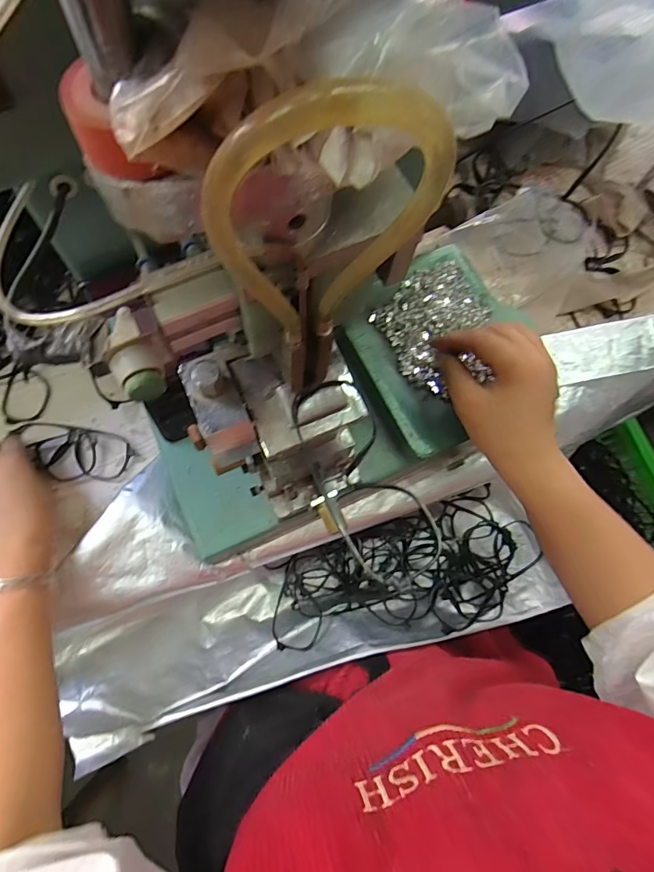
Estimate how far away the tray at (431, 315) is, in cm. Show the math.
Opposite edges: (393, 421), (513, 309)
True size ≈ 15.8 cm
Apparent size = √((513 − 393)² + (421 − 309)²) = 164 px
Focal length ≈ 450 px
Depth = focal length × true size ÷ apparent size = 450 × 15.8 ÷ 164 = 43.4 cm
